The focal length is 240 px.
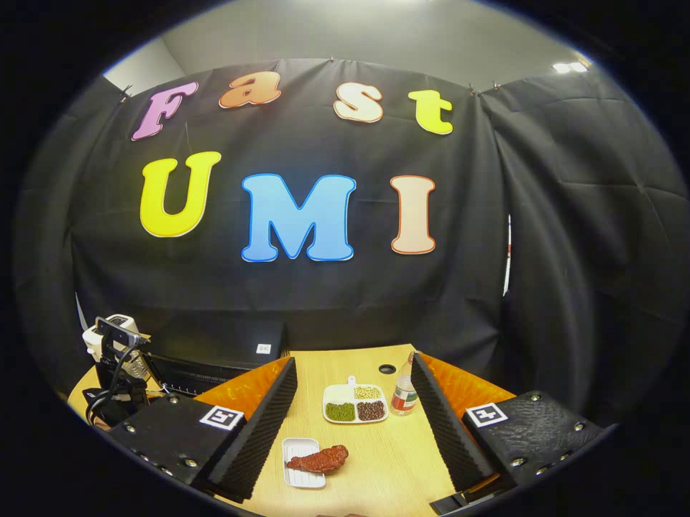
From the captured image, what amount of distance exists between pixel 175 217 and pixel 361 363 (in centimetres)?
77.6

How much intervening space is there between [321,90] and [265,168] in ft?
1.275

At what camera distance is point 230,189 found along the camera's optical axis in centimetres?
59.0

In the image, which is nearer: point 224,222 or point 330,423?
point 330,423

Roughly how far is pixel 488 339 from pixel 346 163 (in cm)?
89.8

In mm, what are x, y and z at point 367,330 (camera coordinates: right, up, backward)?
(76, -277, -740)

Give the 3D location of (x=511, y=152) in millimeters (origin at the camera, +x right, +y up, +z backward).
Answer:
(666, 493, -647)

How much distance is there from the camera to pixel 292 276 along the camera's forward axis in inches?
26.57

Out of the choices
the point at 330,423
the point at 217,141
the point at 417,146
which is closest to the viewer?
the point at 330,423

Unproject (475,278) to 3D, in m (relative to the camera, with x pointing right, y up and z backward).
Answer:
(0.481, -0.084, -0.749)

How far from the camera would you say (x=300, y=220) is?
655mm

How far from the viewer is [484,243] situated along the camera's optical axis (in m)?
0.734

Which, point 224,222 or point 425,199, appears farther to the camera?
point 425,199

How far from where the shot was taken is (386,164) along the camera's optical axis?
2.229ft

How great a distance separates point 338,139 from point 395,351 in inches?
31.93

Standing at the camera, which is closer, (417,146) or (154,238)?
(154,238)

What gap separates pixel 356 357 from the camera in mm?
679

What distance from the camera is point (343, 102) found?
616 mm

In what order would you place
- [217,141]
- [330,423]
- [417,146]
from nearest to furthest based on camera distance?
[330,423] → [217,141] → [417,146]

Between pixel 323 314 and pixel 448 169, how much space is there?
0.725 m

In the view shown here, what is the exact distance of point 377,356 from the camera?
26.88 inches

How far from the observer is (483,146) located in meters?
0.704

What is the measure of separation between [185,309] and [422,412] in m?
0.778
